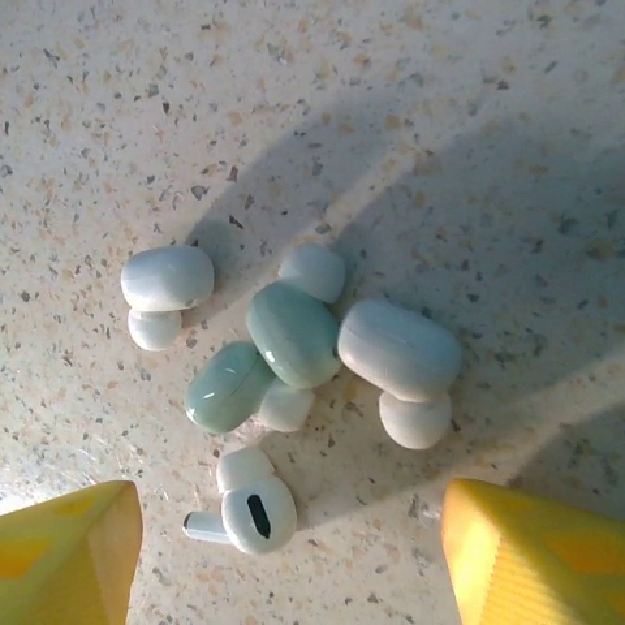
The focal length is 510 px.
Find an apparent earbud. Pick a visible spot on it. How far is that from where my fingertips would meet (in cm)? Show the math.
Where the fingertips would meet: pixel (290, 507), depth: about 9.3 cm
Apparent earbud: pixel (257, 521), depth: about 10.2 cm
Forward = object depth - fingertip depth = 10.2 - 9.3 = 0.9 cm
Right of the fingertips: about -0.7 cm
Down from the fingertips: about 0.6 cm
Distance = sqrt(forward^2 + right^2 + down^2) = sqrt(0.9^2 + (-0.7)^2 + 0.6^2) = 1.3 cm
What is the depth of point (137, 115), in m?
0.121
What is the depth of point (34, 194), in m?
0.142
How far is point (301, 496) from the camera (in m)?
0.112
